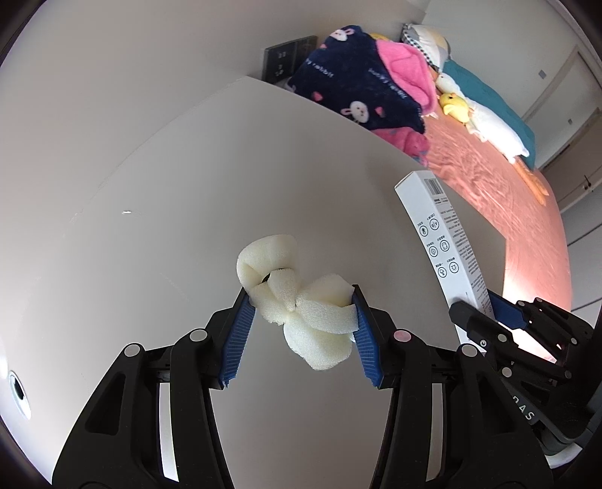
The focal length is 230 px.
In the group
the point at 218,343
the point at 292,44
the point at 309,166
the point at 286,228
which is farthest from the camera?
the point at 292,44

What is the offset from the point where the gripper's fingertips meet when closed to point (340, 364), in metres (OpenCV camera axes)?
(0.030, 0.066, 0.033)

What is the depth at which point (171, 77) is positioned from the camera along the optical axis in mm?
185

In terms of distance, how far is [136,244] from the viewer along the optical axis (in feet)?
0.555

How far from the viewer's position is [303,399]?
0.148m

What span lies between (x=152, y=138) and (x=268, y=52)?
9.28 inches

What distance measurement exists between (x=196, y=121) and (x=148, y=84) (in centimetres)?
8.4

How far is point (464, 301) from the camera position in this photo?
129 mm

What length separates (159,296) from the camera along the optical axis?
15.8 centimetres

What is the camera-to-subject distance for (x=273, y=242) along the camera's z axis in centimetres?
10.5

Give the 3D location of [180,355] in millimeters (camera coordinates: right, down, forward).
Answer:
(-41, 39, 63)

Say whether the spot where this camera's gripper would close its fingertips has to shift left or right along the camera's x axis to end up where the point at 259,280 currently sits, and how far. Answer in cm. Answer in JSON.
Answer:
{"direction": "left", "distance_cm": 1.9}

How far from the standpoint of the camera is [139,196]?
18.7cm

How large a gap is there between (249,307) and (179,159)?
0.191 m

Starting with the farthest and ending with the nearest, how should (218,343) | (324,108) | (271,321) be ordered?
(324,108)
(271,321)
(218,343)

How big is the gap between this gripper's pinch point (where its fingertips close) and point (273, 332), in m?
0.055

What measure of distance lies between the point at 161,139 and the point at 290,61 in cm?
30.1

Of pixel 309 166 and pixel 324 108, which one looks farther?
pixel 324 108

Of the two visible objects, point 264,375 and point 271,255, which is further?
point 264,375

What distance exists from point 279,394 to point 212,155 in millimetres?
232

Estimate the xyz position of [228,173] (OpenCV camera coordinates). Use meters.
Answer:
(-0.073, -0.064, 0.215)

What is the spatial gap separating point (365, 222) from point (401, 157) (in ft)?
0.420

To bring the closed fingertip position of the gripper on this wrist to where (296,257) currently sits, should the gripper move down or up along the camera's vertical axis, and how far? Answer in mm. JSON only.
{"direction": "up", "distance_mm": 26}

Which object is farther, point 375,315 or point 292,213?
point 292,213

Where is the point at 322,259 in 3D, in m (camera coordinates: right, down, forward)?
(0.017, 0.018, 0.198)

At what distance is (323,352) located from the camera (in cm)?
9.9

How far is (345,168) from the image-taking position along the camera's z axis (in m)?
0.245
